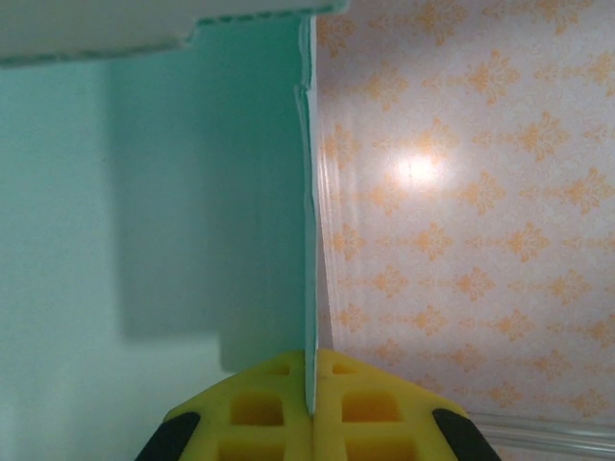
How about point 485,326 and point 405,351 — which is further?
point 405,351

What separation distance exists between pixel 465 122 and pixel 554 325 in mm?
335

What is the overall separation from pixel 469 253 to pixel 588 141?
0.642 ft

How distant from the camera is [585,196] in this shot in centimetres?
46.7

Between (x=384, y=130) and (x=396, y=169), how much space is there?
55mm

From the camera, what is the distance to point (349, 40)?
0.448 meters

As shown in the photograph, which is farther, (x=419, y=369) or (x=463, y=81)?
(x=419, y=369)

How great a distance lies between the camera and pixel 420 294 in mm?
577

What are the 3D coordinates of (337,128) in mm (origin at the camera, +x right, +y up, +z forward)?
(35, 131, 496)

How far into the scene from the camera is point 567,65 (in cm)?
41.3

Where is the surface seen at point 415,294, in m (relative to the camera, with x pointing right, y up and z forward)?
(0.161, -0.103, 0.579)

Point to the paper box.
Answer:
[154,192]

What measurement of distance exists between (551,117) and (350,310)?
389 mm

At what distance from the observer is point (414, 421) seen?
0.200 ft

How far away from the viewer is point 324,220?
0.557 metres

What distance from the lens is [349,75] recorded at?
46.5 cm

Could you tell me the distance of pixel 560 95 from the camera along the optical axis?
42.7 centimetres

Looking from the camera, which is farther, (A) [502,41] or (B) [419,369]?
(B) [419,369]
